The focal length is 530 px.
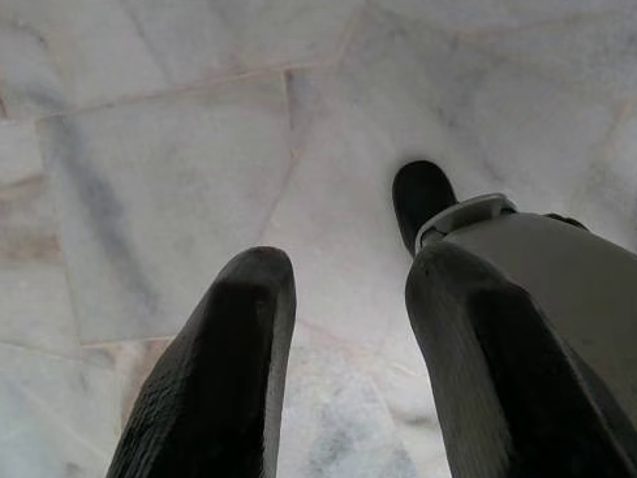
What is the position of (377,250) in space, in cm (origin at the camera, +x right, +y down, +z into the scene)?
(7.2, 1.4, 65.2)

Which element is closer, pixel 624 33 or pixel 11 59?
pixel 624 33

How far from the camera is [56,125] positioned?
0.687 metres

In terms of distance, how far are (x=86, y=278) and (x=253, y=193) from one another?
10.34 inches

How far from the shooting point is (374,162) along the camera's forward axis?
637mm

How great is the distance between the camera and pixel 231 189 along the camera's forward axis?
665 millimetres

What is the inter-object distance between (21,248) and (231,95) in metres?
0.364

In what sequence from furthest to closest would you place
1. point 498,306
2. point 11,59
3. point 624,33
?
1. point 11,59
2. point 624,33
3. point 498,306

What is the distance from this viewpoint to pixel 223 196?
26.29 inches

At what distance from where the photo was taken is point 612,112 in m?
0.597

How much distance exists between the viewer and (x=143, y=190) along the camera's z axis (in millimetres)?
682

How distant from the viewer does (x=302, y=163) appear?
0.648 meters

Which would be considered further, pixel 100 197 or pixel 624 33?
pixel 100 197

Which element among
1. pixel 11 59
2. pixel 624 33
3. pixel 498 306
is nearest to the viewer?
pixel 498 306

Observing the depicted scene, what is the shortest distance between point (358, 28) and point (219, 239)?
1.016 feet

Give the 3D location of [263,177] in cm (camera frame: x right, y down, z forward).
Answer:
(-6.9, -7.6, 65.7)

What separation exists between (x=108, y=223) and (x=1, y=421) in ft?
1.157

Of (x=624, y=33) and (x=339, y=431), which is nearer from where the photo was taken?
(x=624, y=33)

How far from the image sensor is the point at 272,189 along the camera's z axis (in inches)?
25.90

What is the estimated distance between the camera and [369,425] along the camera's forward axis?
2.247 feet

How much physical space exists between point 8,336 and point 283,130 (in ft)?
1.616

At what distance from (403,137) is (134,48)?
13.90 inches

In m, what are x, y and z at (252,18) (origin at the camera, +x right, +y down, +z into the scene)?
(-0.080, -0.266, 0.631)
